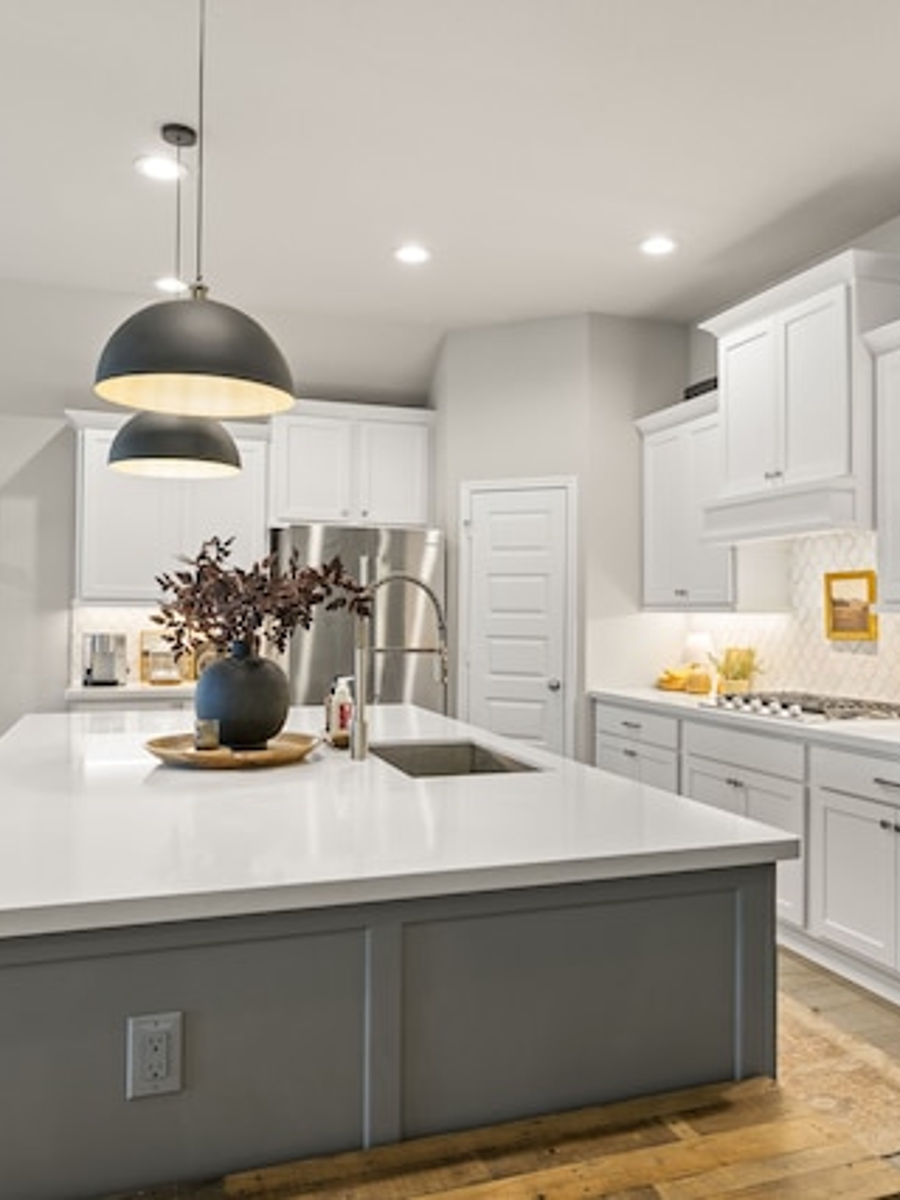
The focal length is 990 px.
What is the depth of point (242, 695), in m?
2.56
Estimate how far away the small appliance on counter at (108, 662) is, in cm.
566.0
